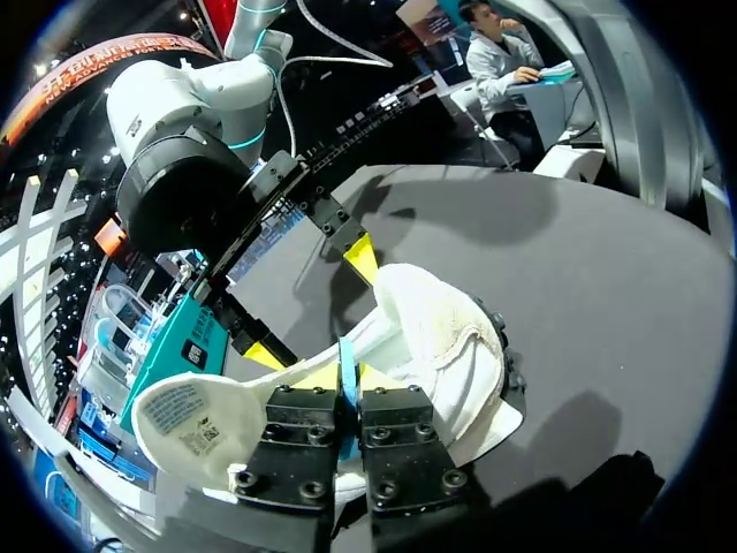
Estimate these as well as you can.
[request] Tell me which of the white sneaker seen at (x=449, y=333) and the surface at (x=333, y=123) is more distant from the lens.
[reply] surface at (x=333, y=123)
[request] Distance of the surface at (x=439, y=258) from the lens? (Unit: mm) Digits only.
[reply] 265
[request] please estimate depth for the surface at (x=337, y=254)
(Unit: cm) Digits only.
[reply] 44.2
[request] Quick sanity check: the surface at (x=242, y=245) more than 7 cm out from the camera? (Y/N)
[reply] Y.
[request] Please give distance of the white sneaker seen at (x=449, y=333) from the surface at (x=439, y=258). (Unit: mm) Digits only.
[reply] 192
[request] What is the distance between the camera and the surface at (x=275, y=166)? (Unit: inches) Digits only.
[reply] 5.5
